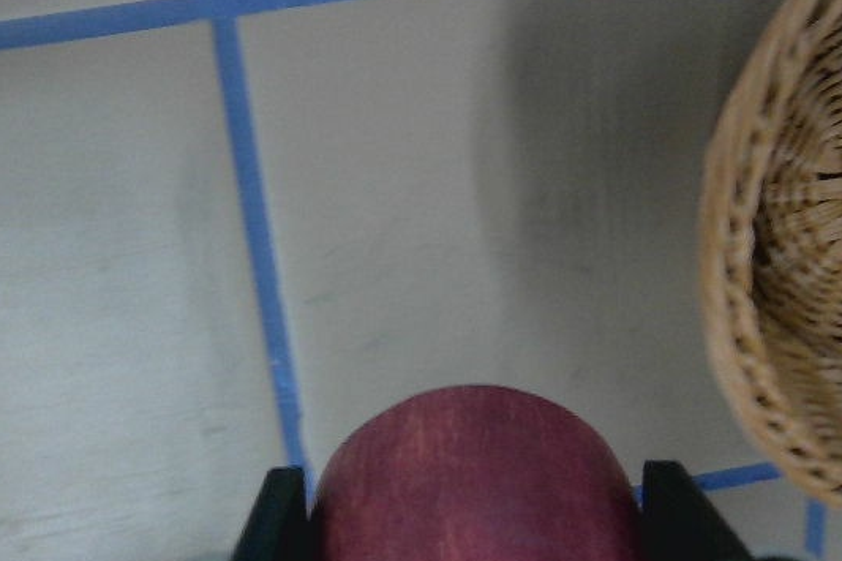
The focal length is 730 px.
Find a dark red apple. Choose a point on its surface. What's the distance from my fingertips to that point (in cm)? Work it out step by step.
Where the fingertips would meet: at (471, 495), depth ≈ 16.0 cm
Dark red apple: at (474, 498), depth ≈ 12.8 cm
Forward = object depth - fingertip depth = 12.8 - 16.0 = -3.2 cm
Right of the fingertips ≈ -0.2 cm
Down from the fingertips ≈ -1.1 cm
Total distance = √(forward² + right² + down²) = √((-3.2)² + (-0.2)² + (-1.1)²) = 3.4 cm
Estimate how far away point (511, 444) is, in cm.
14.1
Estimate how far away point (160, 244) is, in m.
0.288
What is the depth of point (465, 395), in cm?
15.6
